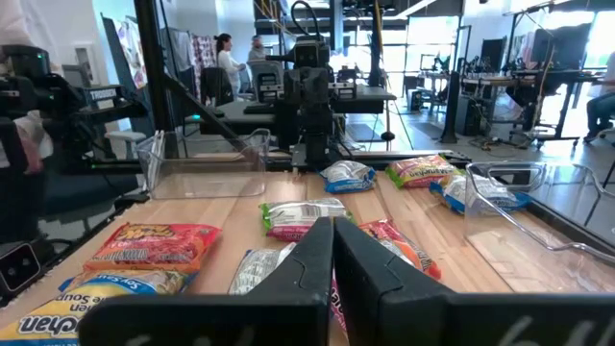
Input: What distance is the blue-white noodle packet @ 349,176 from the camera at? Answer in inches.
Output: 25.5 in
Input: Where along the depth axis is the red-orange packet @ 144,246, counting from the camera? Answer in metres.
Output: 0.382 m
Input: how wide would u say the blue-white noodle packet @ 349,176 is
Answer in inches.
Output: 4.2 in
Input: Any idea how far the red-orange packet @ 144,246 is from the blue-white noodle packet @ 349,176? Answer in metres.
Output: 0.402 m
